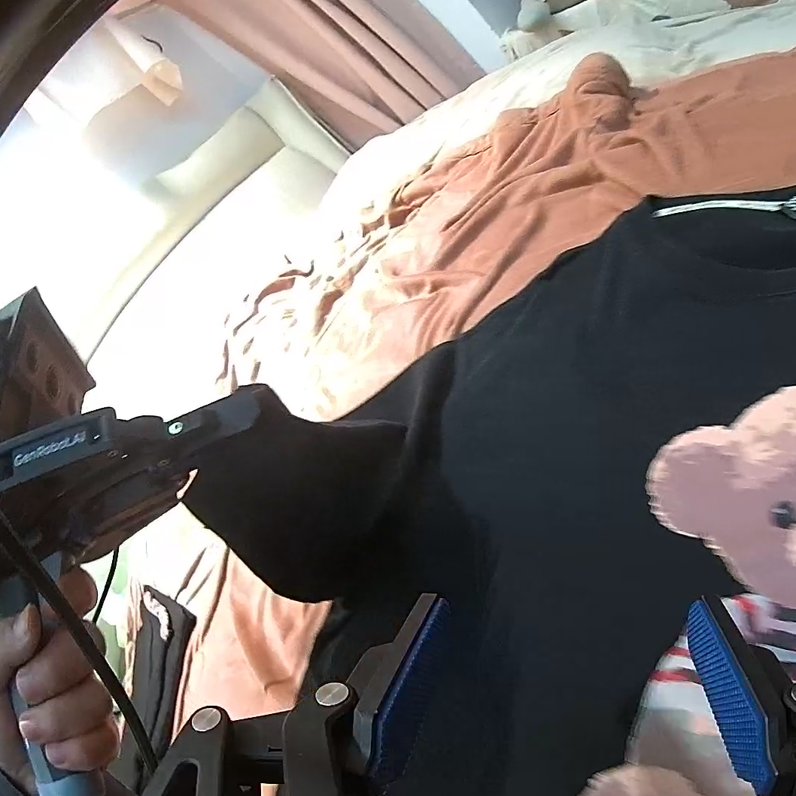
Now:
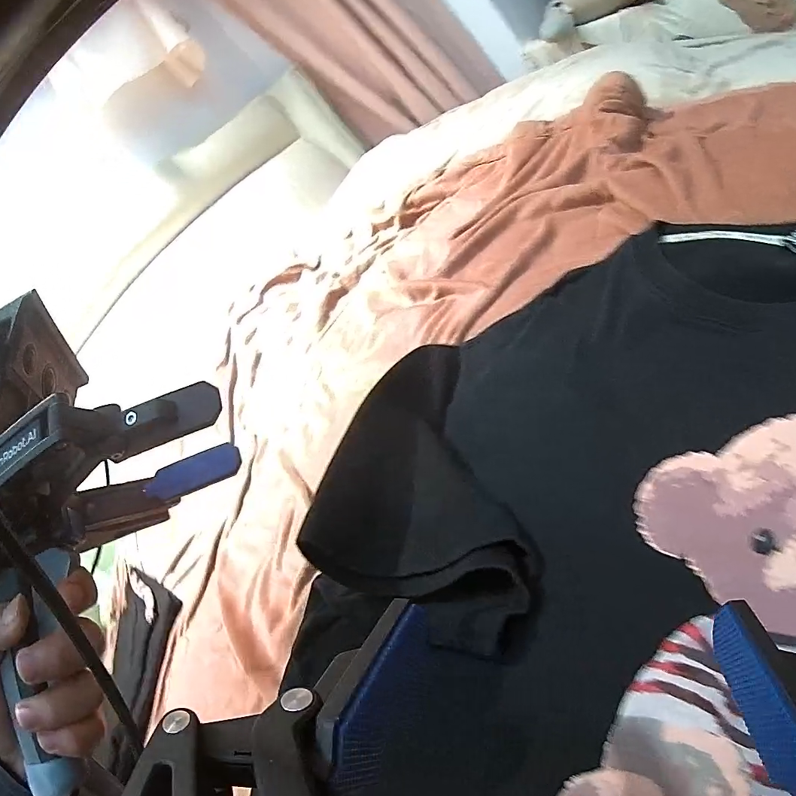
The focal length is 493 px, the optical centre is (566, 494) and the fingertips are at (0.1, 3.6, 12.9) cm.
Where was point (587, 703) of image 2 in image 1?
[610, 696]
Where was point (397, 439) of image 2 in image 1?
[399, 437]
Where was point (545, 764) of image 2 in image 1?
[569, 760]
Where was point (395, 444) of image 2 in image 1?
[398, 442]
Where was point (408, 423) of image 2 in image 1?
[410, 420]
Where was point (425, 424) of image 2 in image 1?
[427, 420]
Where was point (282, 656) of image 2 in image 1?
[297, 666]
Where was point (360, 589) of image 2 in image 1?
[371, 592]
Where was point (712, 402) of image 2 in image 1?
[722, 375]
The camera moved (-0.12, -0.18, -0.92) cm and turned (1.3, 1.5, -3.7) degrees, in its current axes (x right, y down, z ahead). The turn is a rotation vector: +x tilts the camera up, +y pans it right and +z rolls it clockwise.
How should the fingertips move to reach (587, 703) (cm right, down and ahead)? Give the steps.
Match in image 1: (610, 696)
Lens distortion: small
Without the rotation = (610, 696) rotated by (-1.3, -1.5, 3.7) degrees = (584, 711)
Disparity in y = 711 - 703 = 8 px, too small to triangulate
Depth ≈ 17.1 cm
Right of the camera ≈ 0.8 cm
Down from the camera ≈ 7.8 cm
Offset = (right, down, depth) - fingertips = (0.8, 7.8, 17.1) - (0.1, 3.6, 12.9) = (0.7, 4.2, 4.2) cm
Between the fingers? no
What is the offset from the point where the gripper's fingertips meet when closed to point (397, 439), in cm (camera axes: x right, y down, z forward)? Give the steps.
Match in image 1: (399, 437)
Lens distortion: small
Without the rotation = (399, 437) rotated by (-1.3, -1.5, 3.7) degrees = (389, 437)
Disparity in x = 389 - 397 = -8 px, too small to triangulate
Depth ≈ 29.9 cm
Right of the camera ≈ -10.7 cm
Down from the camera ≈ -3.5 cm
Offset = (right, down, depth) - fingertips = (-10.7, -3.5, 29.9) - (0.1, 3.6, 12.9) = (-10.8, -7.1, 17.0) cm
Between the fingers? no
